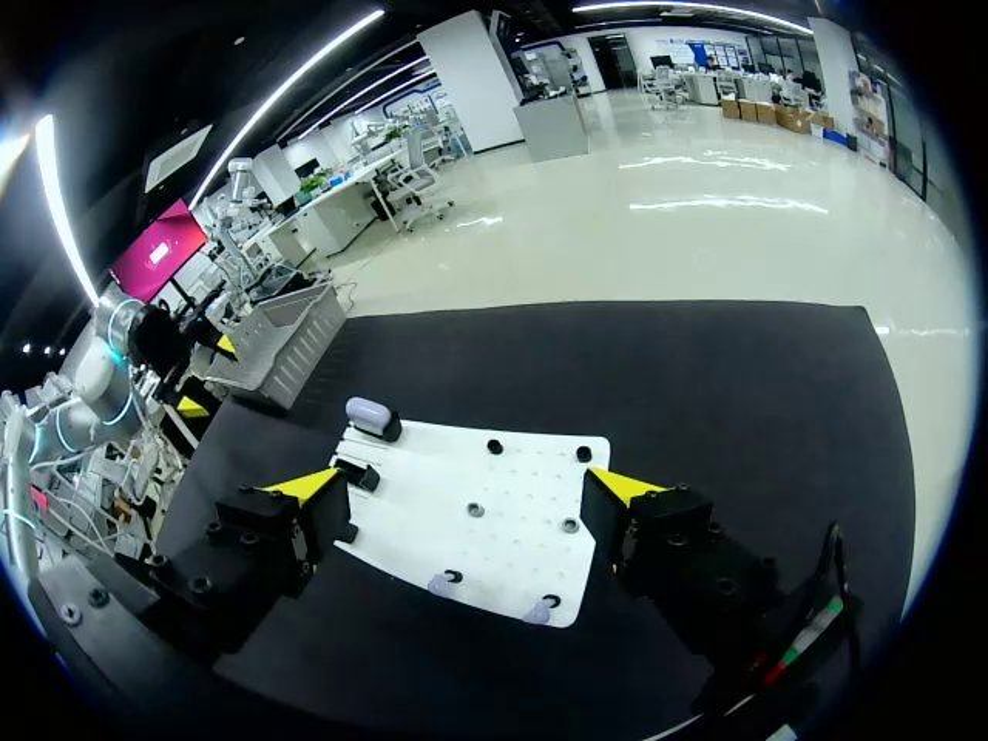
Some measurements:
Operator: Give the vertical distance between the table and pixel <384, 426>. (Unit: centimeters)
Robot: It's 3.1 cm up.
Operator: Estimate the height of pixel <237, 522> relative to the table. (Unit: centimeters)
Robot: It's 21.6 cm up.
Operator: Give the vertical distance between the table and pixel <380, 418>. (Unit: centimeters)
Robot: It's 3.8 cm up.
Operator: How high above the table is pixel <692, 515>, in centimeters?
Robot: Its height is 17.1 cm.
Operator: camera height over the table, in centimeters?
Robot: It's 25.9 cm up.
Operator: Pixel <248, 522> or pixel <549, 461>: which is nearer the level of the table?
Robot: It's pixel <549, 461>.
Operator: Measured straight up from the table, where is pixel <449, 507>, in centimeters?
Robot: Its height is 0.0 cm.
